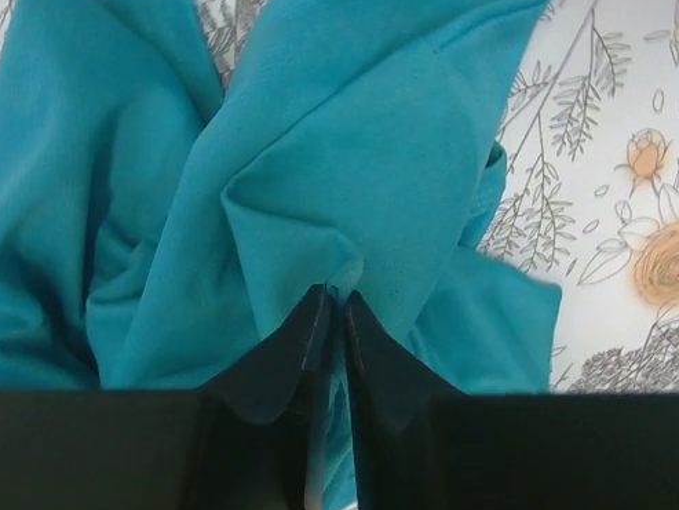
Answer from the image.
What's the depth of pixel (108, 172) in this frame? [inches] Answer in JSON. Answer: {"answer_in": 6.6}
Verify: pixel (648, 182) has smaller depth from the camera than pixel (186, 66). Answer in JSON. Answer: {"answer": false}
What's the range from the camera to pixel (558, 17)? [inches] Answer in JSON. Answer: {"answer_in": 7.5}
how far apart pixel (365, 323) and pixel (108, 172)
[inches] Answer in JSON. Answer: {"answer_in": 4.0}
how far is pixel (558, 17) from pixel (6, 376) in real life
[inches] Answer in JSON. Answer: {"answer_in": 8.9}
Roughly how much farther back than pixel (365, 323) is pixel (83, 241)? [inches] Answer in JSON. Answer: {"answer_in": 2.2}
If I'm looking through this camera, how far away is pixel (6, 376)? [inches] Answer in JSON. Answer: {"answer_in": 6.9}
